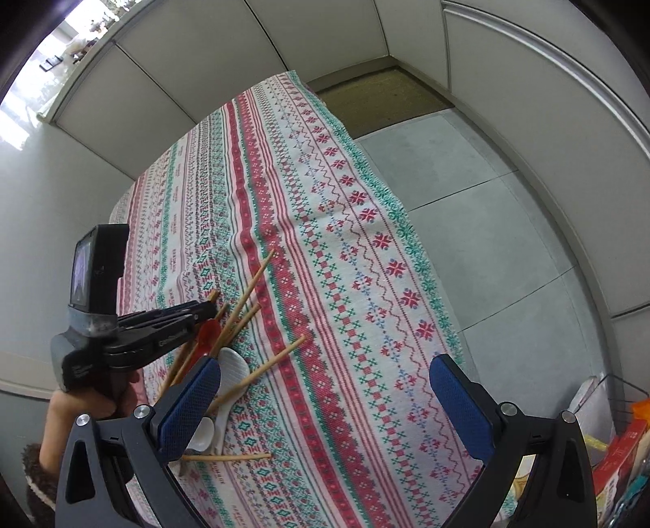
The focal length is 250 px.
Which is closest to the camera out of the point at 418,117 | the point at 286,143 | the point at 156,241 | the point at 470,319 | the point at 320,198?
the point at 320,198

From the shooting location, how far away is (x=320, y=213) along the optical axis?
0.801 feet

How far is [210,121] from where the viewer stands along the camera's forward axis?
41.0cm

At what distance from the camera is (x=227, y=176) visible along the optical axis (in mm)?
324

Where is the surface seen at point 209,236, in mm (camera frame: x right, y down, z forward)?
(-152, -63, 296)

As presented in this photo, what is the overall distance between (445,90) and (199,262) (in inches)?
34.33

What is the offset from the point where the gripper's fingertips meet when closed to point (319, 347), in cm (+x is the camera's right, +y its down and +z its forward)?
(-0.7, 1.8, 8.5)

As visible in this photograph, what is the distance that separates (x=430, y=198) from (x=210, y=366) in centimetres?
59.9

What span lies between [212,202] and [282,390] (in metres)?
0.27

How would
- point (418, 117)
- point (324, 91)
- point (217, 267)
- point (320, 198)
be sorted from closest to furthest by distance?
point (320, 198) → point (217, 267) → point (418, 117) → point (324, 91)

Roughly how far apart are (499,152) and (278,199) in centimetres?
66.9

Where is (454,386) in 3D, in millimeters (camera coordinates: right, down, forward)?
(53, 42, 88)

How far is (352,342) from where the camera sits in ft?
0.68

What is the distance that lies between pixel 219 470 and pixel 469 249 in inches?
23.63

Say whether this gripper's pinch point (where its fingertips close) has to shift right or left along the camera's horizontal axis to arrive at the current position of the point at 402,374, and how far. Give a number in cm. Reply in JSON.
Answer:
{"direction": "right", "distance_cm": 6.0}

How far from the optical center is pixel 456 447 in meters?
0.15

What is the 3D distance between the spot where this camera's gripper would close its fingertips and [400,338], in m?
0.09

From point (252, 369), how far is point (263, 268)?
0.337ft

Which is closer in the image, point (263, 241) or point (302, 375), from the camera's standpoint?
point (302, 375)

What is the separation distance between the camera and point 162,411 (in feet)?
0.22

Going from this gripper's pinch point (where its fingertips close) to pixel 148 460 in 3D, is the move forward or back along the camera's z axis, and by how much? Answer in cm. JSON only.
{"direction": "back", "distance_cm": 8.6}

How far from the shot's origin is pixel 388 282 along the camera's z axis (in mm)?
207

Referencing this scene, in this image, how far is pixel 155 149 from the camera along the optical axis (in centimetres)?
74.4

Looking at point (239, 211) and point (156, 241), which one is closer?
point (239, 211)

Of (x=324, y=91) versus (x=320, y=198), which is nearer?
(x=320, y=198)

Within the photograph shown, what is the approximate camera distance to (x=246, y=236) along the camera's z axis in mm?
262

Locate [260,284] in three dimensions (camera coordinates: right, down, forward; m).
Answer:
(-0.067, -0.001, 0.249)
